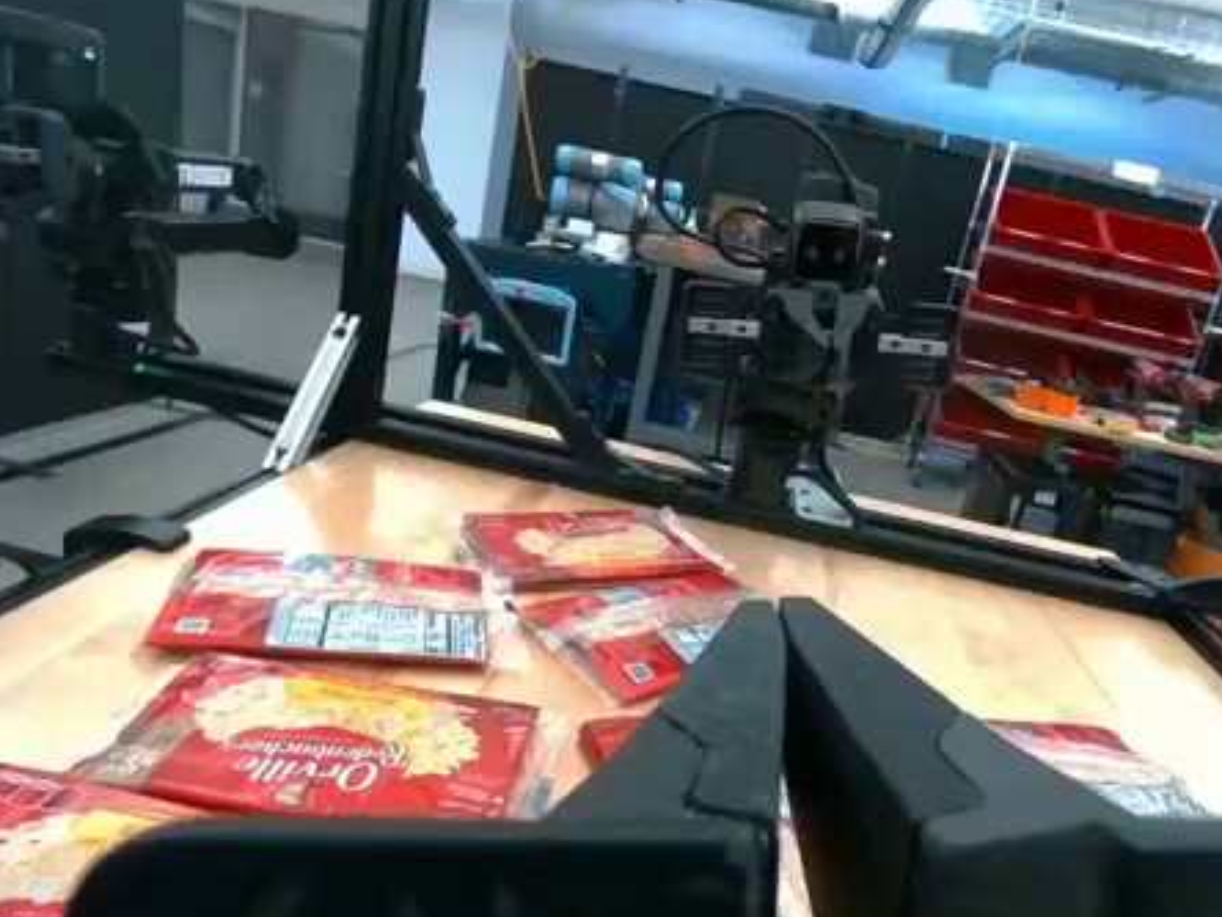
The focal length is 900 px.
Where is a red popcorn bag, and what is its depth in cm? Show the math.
Pixel: (260, 736)
Edge pixels: (131, 721), (552, 770)
Size in pixels = √((552 − 131)² + (770 − 721)²) = 424 px
Real size ≈ 16.9 cm
Depth = focal length × real size / size in pixels = 900 × 16.9 / 424 = 35.9 cm
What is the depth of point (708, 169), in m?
4.355
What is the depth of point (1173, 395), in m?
3.351
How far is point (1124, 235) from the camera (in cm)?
409.4
